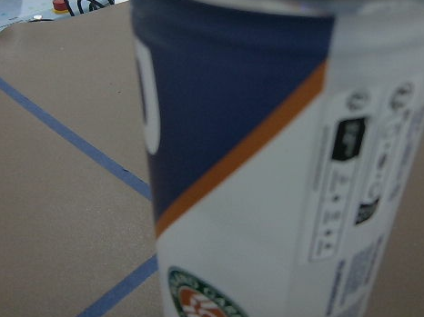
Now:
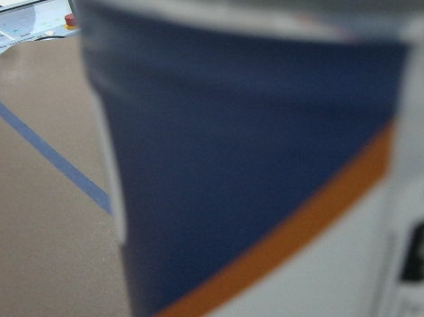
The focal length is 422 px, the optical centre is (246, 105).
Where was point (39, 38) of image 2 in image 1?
[29, 21]
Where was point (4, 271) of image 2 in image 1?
[18, 219]
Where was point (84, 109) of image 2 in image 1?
[80, 84]
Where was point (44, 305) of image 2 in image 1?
[57, 245]
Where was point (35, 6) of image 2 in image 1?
out of view
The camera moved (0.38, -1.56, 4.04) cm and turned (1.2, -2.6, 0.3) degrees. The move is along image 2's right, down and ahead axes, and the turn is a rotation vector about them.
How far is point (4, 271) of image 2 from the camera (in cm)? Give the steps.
In image 1: (18, 219)
Lens distortion: small
Corrected for the turn = (18, 219) rotated by (-1.2, 2.6, -0.3) degrees = (42, 227)
Parallax in y = 227 - 271 = -44 px
Pixels from centre = 227 - 105 = 122 px
Depth = (focal length * move down - pixels from centre * move ahead) / parallax = (422 * (-1.56) - 122 * 4.04) / (-44) = (-658.32 - 492.88) / (-44) = -1151.2 / (-44) = 26.2 cm
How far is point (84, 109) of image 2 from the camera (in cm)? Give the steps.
In image 1: (80, 84)
Lens distortion: small
Corrected for the turn = (80, 84) rotated by (-1.2, 2.6, -0.3) degrees = (102, 94)
Parallax in x = 102 - 84 = 18 px
Pixels from centre = 102 - 246 = -144 px
Depth = (focal length * move right - pixels from centre * move ahead) / parallax = (422 * 0.38 - (-144) * 4.04) / 18 = (160.36 - (-581.76)) / 18 = 742.12 / 18 = 41.2 cm
